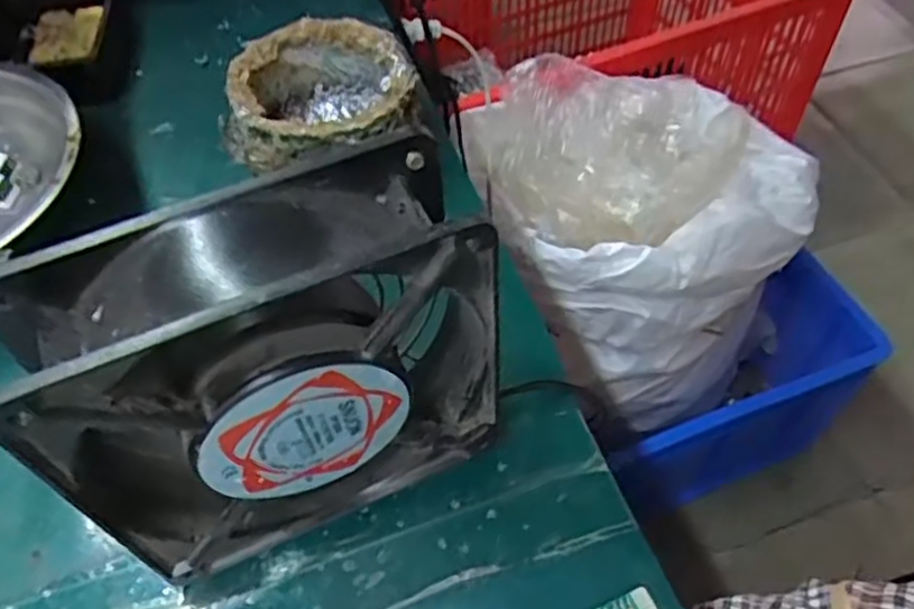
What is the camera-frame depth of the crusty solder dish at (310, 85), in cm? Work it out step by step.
Opposite edges: (225, 135), (415, 70)
Physical span parallel to the image plane ≈ 9.3 cm
Apparent span = √((415 - 225)² + (135 - 70)²) = 201 px
Focal length ≈ 750 px
Distance from the camera = focal length × physical span / apparent span = 750 × 9.3 / 201 = 34.7 cm
